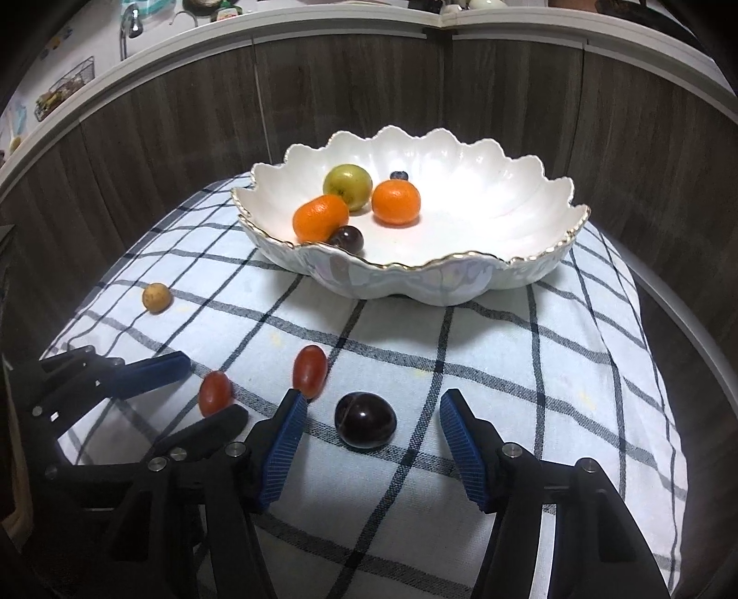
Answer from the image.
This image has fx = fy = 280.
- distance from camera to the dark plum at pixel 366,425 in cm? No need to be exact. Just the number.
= 11
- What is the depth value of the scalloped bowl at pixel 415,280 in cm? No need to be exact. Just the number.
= 13
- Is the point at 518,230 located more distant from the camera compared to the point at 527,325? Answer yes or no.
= yes
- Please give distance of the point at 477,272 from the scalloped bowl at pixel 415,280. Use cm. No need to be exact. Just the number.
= 3
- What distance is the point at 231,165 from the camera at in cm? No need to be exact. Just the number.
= 49
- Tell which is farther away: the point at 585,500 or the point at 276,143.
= point at 276,143
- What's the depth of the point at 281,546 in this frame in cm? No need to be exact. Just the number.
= 9
